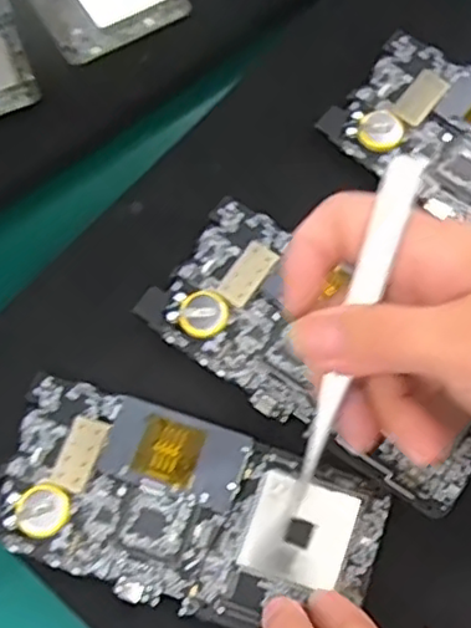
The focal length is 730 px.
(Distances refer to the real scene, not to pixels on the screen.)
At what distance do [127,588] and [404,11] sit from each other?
0.303m

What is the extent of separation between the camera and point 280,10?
0.407m

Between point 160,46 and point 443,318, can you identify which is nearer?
point 443,318

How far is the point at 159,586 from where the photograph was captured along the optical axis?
0.281m

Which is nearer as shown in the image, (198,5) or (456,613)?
(456,613)

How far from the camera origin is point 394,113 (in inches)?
13.84

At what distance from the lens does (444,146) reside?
348mm

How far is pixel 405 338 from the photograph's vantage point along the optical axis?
0.725 feet

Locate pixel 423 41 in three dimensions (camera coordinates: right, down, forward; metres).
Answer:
(0.092, -0.132, 0.368)

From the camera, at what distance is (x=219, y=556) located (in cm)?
28.5

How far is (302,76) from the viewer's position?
385mm

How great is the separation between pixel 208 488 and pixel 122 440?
0.041m

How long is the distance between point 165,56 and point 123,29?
0.025m

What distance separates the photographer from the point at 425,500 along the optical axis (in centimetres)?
29.1

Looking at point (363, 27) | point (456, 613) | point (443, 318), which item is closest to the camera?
point (443, 318)

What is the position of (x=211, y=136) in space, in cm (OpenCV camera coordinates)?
(-1.1, -8.9, 38.3)

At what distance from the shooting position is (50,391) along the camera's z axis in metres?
0.312

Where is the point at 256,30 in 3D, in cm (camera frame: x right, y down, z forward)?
(1.2, -14.9, 40.6)

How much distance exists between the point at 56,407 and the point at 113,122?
16.7 centimetres

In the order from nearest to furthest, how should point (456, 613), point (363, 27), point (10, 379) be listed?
point (456, 613)
point (10, 379)
point (363, 27)

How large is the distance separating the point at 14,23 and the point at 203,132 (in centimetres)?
12.2
